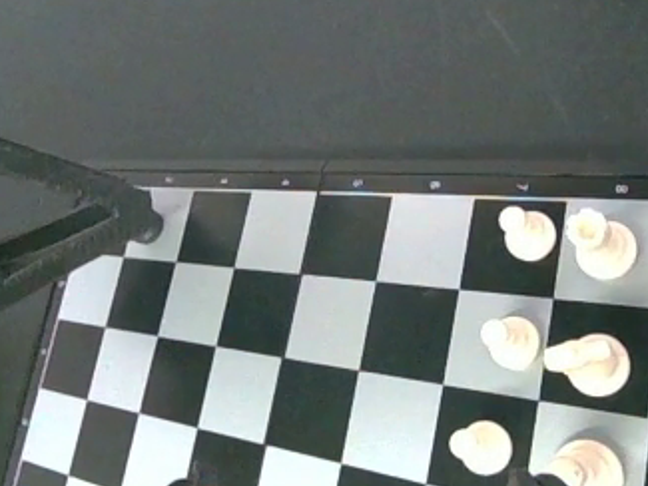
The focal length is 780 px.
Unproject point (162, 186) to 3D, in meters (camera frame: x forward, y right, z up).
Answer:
(0.343, -0.070, 0.025)

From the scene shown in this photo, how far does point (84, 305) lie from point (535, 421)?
0.679 ft

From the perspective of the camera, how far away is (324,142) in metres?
0.323

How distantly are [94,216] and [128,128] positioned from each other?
87 mm

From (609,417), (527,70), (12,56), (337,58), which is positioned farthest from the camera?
(12,56)

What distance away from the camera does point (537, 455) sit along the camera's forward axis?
228 mm

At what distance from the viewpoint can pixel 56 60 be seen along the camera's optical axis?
44.1 centimetres

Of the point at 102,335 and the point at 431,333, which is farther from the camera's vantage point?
the point at 102,335

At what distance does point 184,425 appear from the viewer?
30.0 cm

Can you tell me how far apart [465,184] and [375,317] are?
0.180 feet

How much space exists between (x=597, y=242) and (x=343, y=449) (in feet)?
0.359

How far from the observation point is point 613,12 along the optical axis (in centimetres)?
27.1

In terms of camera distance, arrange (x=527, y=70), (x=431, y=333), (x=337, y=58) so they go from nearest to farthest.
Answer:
1. (x=431, y=333)
2. (x=527, y=70)
3. (x=337, y=58)

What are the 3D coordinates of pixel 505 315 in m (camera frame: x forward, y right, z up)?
(0.245, 0.057, -0.023)

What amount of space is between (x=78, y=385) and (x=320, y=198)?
136 mm

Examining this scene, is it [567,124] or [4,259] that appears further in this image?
[4,259]

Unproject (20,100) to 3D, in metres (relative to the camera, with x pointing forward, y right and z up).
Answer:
(0.448, -0.173, 0.081)

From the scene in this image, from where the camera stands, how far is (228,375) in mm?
296

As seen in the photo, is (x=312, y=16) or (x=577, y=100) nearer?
(x=577, y=100)

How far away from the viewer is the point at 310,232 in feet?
0.965

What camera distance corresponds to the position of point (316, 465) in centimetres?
26.5

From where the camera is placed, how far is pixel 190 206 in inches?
13.02

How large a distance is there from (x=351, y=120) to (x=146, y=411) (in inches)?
5.63
